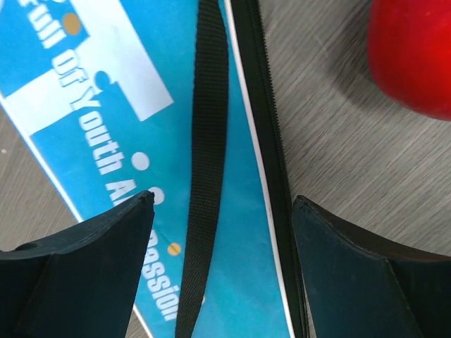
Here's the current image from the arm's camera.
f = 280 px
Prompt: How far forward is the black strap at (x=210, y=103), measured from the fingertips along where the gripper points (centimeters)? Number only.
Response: 4.3

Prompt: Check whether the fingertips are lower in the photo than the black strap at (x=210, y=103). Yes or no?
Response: yes

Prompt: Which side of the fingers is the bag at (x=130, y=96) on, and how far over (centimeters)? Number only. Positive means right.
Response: -5.5

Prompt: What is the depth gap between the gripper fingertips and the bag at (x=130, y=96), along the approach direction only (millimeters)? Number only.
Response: 57

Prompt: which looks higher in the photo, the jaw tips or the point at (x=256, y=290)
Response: the jaw tips

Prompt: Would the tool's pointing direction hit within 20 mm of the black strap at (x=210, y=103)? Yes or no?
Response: no

